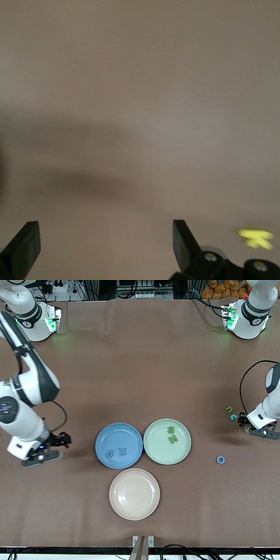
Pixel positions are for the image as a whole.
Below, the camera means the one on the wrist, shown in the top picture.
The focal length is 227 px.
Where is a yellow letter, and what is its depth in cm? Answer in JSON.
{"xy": [256, 237], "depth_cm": 27.1}
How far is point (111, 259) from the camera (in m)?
0.277
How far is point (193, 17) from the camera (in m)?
0.262
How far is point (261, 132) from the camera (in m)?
0.269
